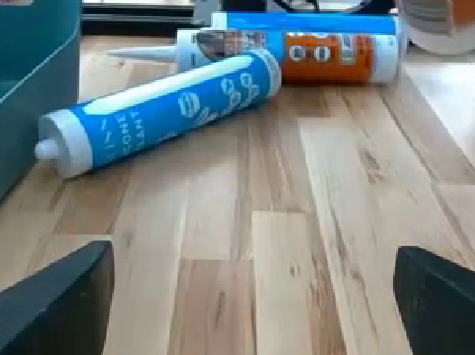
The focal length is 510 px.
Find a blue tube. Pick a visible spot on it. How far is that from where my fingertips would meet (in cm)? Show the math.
Where the fingertips would meet: pixel (267, 272), depth: about 11.0 cm
Blue tube: pixel (101, 130), depth: about 36.0 cm
Ahead = object depth - fingertip depth = 36.0 - 11.0 = 25.0 cm
Right of the fingertips: about -9.3 cm
Down from the fingertips: about -5.6 cm
Straight-line distance = sqrt(ahead^2 + right^2 + down^2) = sqrt(25.0^2 + (-9.3)^2 + (-5.6)^2) = 27.3 cm
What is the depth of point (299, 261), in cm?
30.6
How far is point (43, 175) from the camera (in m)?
0.38
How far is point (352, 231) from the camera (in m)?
0.33
